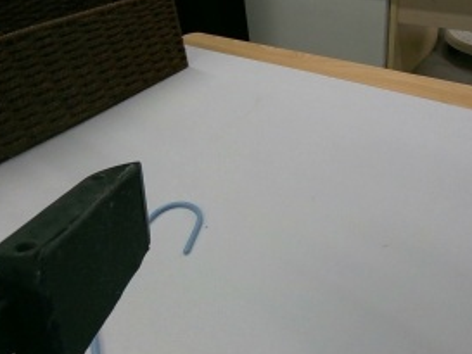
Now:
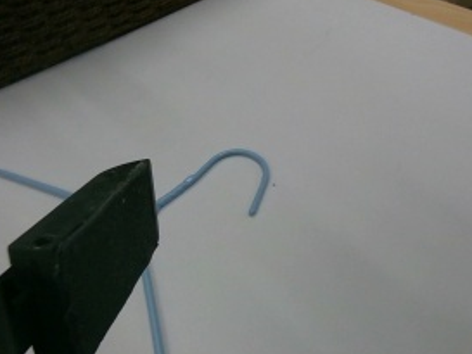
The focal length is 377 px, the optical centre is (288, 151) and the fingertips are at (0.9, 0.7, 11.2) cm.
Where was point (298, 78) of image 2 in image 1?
[232, 139]
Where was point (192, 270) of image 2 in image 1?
[132, 307]
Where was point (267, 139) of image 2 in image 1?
[202, 190]
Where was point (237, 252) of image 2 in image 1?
[172, 287]
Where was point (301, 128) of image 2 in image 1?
[232, 178]
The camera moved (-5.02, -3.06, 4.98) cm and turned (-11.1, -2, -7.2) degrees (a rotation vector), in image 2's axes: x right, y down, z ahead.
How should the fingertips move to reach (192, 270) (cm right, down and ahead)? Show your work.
In image 1: (132, 307)
Lens distortion: small
Corrected for the turn = (132, 307) rotated by (11.1, 2, 7.2) degrees = (142, 207)
Parallax in y = 207 − 270 = -63 px
Pixels from centre = 207 − 151 = 56 px
Depth = (focal length × move down − pixels from centre × move ahead) ÷ parallax = (377 × (-3.06) − 56 × 4.98) ÷ (-63) = (-1153.62 − 278.88) ÷ (-63) = -1432.5 ÷ (-63) = 22.7 cm
Right of the camera = (x − centre x) × depth ÷ focal length = (192 − 288) × 22.7 ÷ 377 = -5.8 cm
Down from the camera = (y − centre y) × depth ÷ focal length = (270 − 151) × 22.7 ÷ 377 = 7.2 cm
Offset = (right, down, depth) − fingertips = (-5.8, 7.2, 22.7) − (0.9, 0.7, 11.2) = (-6.7, 6.5, 11.5) cm
Is that point where the fingertips would close? no
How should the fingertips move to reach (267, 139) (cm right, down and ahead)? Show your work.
In image 1: (202, 190)
Lens distortion: small
Corrected for the turn = (202, 190) rotated by (11.1, 2, 7.2) degrees = (216, 107)
Parallax in x = 216 − 267 = -51 px
Pixels from centre = 216 − 288 = -72 px
Depth = (focal length × move right − pixels from centre × move ahead) ÷ parallax = (377 × (-5.02) − (-72) × 4.98) ÷ (-51) = (-1892.54 − (-358.56)) ÷ (-51) = -1533.98 ÷ (-51) = 30.1 cm
Right of the camera = (x − centre x) × depth ÷ focal length = (267 − 288) × 30.1 ÷ 377 = -1.7 cm
Down from the camera = (y − centre y) × depth ÷ focal length = (139 − 151) × 30.1 ÷ 377 = -1.0 cm
Offset = (right, down, depth) − fingertips = (-1.7, -1.0, 30.1) − (0.9, 0.7, 11.2) = (-2.6, -1.7, 18.9) cm
Is that point where the fingertips would close? no
